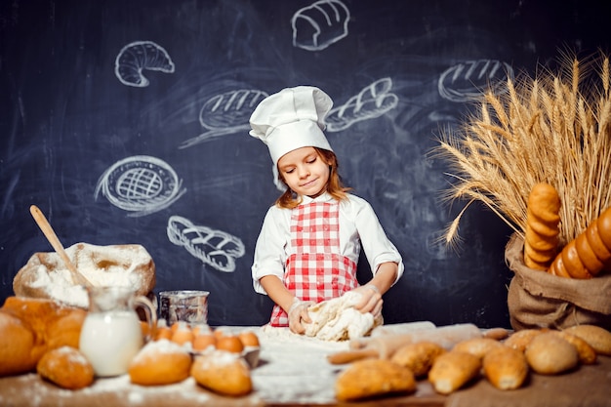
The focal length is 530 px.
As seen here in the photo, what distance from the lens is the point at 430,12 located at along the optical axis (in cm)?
249

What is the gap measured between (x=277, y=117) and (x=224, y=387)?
1.28 metres

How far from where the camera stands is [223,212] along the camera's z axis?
249cm

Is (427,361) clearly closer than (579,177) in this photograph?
Yes

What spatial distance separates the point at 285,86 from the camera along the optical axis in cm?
249

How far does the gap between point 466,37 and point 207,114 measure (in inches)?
49.6

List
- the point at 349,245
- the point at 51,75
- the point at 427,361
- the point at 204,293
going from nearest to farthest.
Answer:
1. the point at 427,361
2. the point at 204,293
3. the point at 349,245
4. the point at 51,75

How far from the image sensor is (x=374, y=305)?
1684 millimetres

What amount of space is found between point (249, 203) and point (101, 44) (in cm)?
101

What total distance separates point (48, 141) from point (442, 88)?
72.6 inches

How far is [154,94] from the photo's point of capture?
2494mm

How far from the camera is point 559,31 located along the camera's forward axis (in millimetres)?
2471

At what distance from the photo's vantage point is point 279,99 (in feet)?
6.65

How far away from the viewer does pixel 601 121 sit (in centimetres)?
159

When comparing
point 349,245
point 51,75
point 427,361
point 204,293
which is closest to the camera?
point 427,361

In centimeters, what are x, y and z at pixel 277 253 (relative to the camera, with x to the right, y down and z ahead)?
(-11, 20, 212)

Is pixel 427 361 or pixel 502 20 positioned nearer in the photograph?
pixel 427 361

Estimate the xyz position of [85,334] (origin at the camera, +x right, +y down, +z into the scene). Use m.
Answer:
(-0.45, 0.27, 1.09)

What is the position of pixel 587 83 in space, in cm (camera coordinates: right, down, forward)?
(131, -56, 248)

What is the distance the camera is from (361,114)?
2.49 metres

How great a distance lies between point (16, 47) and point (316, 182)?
5.16 feet

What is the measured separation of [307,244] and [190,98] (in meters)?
0.94

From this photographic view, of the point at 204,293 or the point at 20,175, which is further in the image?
the point at 20,175
